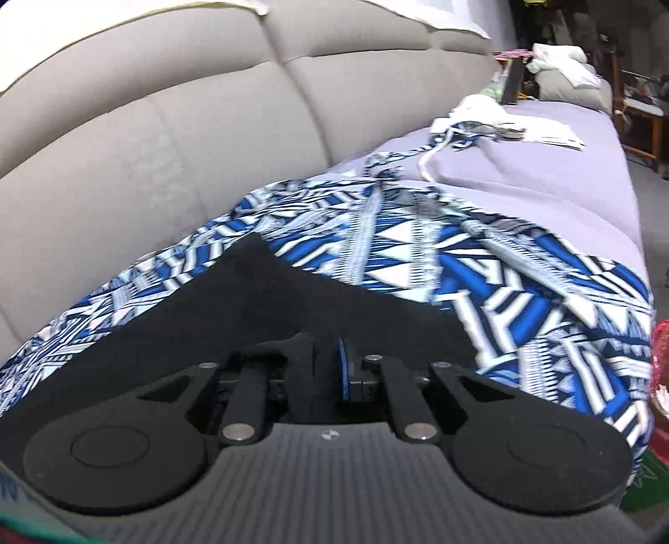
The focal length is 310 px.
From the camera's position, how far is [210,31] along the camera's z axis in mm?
417

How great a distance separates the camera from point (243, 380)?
0.264ft

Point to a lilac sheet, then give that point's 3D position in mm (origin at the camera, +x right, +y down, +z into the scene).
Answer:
(543, 167), at (307, -152, 363)

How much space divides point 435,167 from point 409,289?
1.041 feet

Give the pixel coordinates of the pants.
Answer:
[272,301]

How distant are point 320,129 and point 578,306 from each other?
55.6 cm

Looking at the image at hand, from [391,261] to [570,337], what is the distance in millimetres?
147

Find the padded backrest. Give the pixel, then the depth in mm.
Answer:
(167, 146), 387 mm

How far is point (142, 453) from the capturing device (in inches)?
1.71

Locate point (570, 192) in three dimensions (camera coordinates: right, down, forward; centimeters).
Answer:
(30.2, -10.0, 30.4)

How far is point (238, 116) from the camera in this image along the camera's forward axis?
46.3 cm

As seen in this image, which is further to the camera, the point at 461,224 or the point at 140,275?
the point at 140,275

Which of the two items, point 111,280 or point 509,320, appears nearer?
point 509,320

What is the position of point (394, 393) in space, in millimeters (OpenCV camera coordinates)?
(15, 31, 74)

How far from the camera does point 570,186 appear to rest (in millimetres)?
314

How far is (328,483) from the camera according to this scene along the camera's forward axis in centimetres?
4.3

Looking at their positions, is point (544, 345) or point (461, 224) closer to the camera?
point (544, 345)

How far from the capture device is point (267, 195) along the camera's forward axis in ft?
1.45

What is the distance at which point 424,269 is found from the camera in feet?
0.74

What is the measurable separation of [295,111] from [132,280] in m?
0.42
